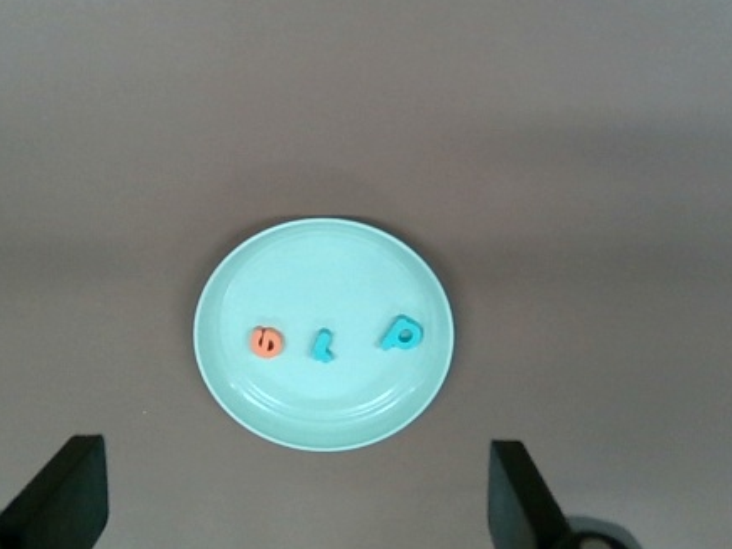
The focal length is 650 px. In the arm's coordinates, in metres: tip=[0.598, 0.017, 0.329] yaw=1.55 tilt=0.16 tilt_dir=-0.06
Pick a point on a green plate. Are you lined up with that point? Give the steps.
Green plate: at (309, 284)
Going straight down, the gripper lands at: (329, 177)
Gap right in the image ~ -0.016 m
Gap up in the image ~ -0.083 m
Image right, in the arm's axes = (cos(yaw), sin(yaw)) = (cos(1.55), sin(1.55)) = (0.021, 1.000)
Image up, in the arm's axes = (-sin(yaw), cos(yaw)) = (-1.000, 0.021)
Move = gap right * image right + gap up * image up = -0.016 * (0.021, 1.000) + (-0.083) * (-1.000, 0.021) = (0.083, -0.018) m
Target = tip + move = (0.598, 0.017) + (0.083, -0.018) = (0.681, -0.001) m
Distance to move = sqrt(0.083**2 + (-0.018)**2) = 0.085 m
Lined up (within 0.02 m)? 0.085 >= 0.02, so no
